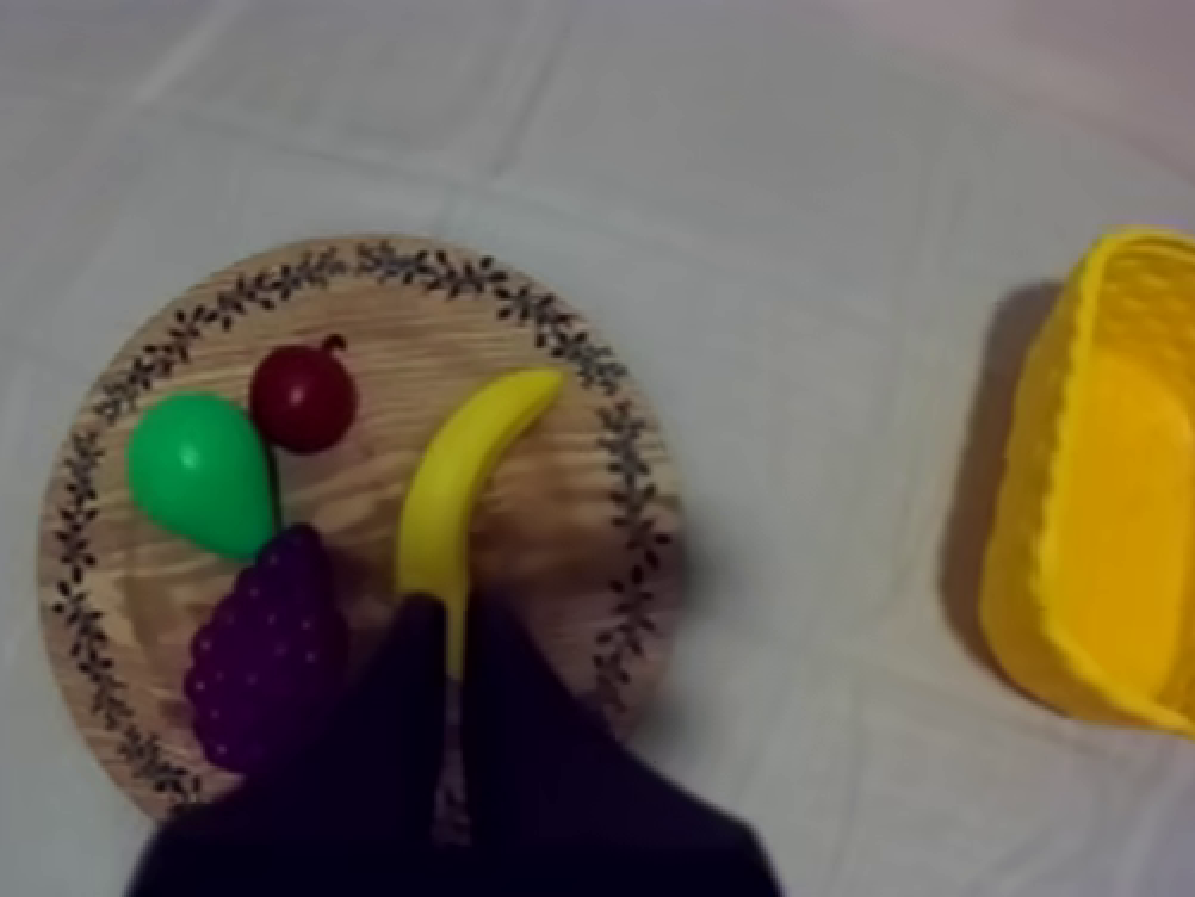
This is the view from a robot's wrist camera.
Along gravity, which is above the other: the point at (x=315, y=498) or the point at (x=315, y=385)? point at (x=315, y=385)
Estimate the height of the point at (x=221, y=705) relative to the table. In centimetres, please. 4.3
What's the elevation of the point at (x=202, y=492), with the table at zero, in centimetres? 4.9
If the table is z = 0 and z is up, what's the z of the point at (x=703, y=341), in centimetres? 0.0
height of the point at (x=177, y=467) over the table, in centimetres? 5.5
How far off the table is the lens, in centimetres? 41.0
